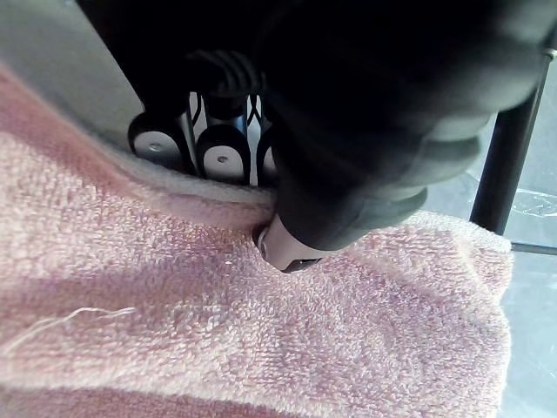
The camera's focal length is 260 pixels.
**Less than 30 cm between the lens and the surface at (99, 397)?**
yes

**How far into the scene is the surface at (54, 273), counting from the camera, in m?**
The camera is 0.100 m from the surface at (54, 273).

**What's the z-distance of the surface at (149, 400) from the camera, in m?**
Its depth is about 0.098 m.

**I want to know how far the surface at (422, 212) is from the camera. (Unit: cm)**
Maybe 10.8 cm.

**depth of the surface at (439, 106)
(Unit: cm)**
Somewhere near 4.6 cm.

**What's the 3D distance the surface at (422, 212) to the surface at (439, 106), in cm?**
The distance is about 7.0 cm.

